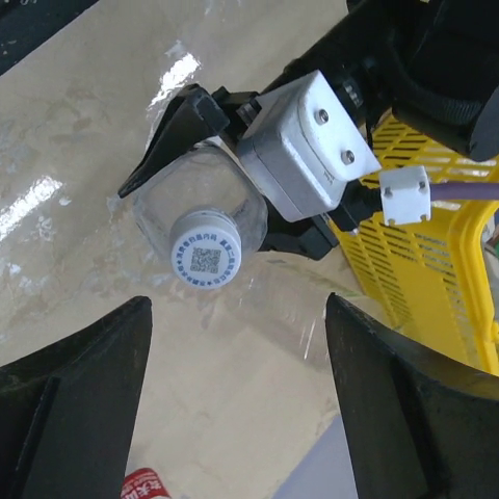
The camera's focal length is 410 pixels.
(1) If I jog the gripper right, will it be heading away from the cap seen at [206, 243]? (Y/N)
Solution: Y
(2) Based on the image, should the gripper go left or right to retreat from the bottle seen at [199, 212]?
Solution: right
